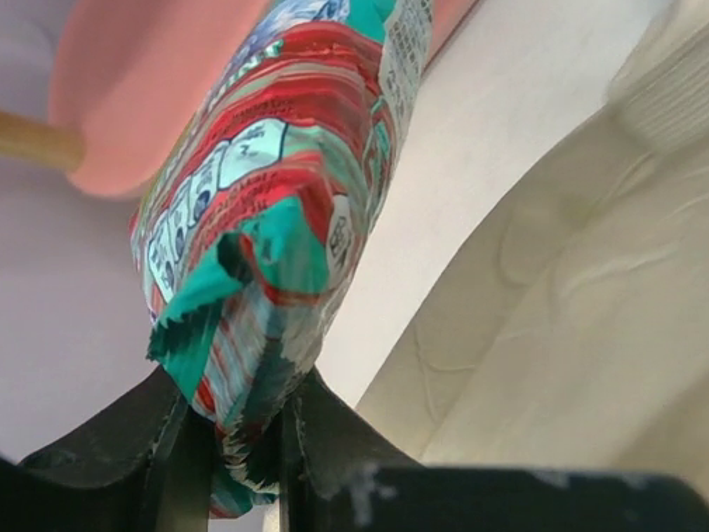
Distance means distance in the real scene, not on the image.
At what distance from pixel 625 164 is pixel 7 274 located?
15.81 inches

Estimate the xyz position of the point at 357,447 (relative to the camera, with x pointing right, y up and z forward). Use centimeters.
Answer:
(0.0, -2.4, 8.1)

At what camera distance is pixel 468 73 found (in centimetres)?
48.9

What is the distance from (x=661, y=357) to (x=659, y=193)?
6.3 centimetres

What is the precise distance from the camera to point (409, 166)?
1.670 feet

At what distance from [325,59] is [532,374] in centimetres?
15.2

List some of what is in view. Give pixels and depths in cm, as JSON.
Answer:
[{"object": "green-white-red snack packet", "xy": [281, 200], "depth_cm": 6.9}]

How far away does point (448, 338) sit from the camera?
20.4 cm

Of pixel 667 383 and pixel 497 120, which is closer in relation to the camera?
pixel 667 383

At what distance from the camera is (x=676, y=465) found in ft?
0.744

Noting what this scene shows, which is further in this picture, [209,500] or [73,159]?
[73,159]

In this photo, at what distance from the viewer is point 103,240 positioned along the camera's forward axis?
50.7cm

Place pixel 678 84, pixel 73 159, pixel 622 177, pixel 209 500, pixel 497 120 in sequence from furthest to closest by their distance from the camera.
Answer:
pixel 497 120 > pixel 73 159 > pixel 622 177 > pixel 678 84 > pixel 209 500

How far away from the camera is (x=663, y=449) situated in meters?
0.227

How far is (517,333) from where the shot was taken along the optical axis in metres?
0.208

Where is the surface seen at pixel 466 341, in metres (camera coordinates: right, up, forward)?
(0.036, -0.025, 0.206)

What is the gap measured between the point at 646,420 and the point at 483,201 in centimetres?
26.8

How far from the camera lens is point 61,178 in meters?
0.500
